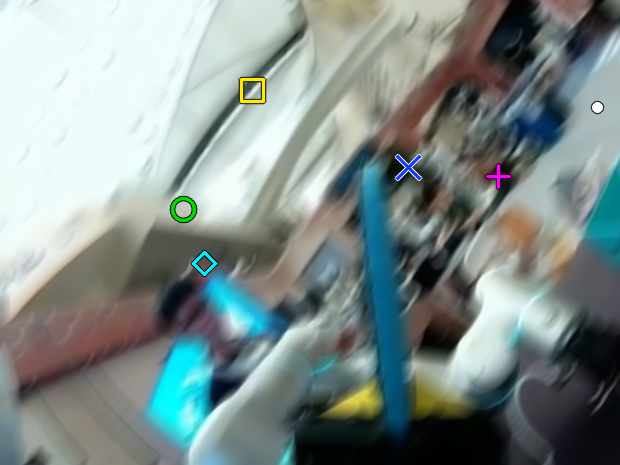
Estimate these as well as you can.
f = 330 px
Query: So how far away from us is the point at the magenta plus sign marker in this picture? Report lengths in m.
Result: 4.47
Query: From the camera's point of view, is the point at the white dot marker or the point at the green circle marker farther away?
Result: point at the green circle marker
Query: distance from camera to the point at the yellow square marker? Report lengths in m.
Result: 6.98
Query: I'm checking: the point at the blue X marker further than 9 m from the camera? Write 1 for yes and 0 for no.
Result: 0
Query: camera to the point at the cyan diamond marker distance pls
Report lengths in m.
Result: 6.79
